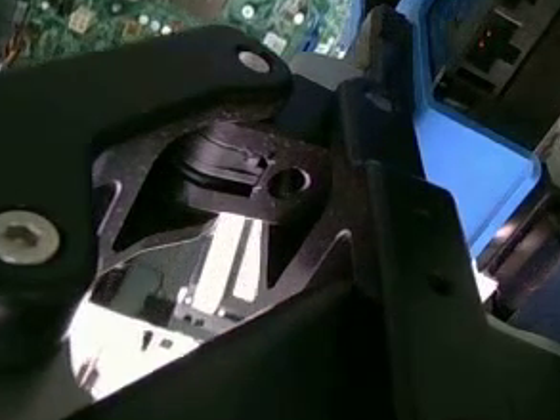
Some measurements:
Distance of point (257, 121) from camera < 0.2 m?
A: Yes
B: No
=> A
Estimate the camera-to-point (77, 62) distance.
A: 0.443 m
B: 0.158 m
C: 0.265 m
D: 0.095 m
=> D
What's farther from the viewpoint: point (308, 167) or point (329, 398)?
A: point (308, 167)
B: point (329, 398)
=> A
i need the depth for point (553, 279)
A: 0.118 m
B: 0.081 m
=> A
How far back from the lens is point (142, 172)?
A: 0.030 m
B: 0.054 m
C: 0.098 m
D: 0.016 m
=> C
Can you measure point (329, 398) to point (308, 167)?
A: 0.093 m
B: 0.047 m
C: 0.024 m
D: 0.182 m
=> B
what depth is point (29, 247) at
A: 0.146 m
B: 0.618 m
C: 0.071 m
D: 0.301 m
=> C
